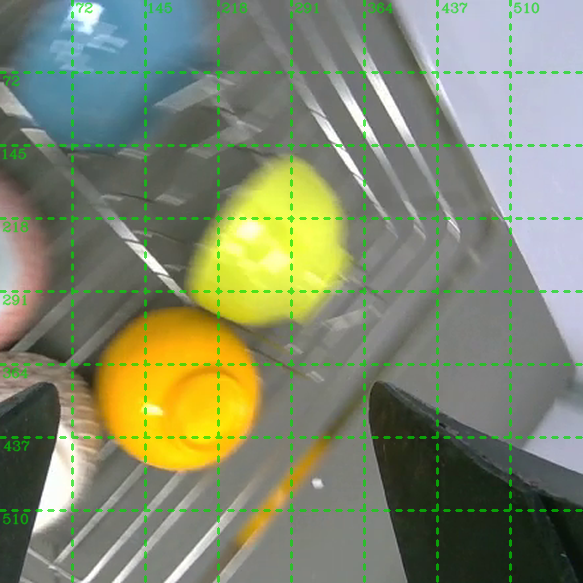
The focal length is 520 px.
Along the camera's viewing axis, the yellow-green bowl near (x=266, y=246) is 28.7 centimetres out.
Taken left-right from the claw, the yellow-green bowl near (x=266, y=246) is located 2.6 centimetres to the right.
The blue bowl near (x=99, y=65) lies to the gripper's left.
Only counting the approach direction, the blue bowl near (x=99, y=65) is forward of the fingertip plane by 16.1 centimetres.
